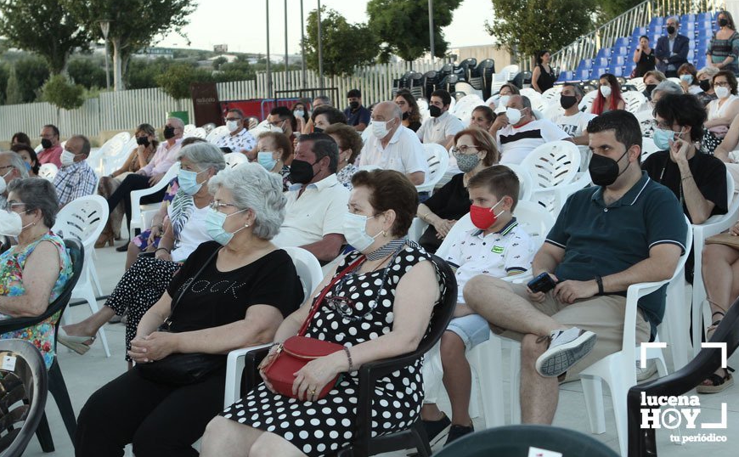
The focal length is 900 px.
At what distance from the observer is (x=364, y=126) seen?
11064 millimetres

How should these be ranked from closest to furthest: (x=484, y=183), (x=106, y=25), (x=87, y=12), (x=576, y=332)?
1. (x=576, y=332)
2. (x=484, y=183)
3. (x=106, y=25)
4. (x=87, y=12)

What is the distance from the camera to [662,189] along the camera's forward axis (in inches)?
139

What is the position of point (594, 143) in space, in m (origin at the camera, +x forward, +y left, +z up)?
(3.72, -0.93, 0.35)

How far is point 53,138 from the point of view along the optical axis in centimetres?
1113

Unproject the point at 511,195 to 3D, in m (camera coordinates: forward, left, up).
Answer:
(4.01, -0.63, 0.15)

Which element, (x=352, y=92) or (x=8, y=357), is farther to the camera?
(x=352, y=92)

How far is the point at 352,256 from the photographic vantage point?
326cm

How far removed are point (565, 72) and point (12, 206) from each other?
683 inches

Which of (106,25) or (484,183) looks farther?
(106,25)

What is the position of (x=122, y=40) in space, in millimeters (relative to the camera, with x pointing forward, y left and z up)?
(31969, 8737, 6662)

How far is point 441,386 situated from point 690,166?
160cm

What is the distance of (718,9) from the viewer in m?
20.4

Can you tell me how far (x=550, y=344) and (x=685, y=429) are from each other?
83cm

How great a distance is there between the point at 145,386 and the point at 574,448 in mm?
2302

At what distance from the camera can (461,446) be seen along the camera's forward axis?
4.14ft

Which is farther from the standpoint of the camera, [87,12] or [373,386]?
[87,12]

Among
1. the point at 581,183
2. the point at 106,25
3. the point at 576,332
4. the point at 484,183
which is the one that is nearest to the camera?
the point at 576,332

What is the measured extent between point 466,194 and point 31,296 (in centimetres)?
250

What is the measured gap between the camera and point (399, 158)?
6726 millimetres

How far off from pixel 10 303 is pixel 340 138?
2369mm

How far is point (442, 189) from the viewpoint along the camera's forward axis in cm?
533

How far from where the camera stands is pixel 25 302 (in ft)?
12.3
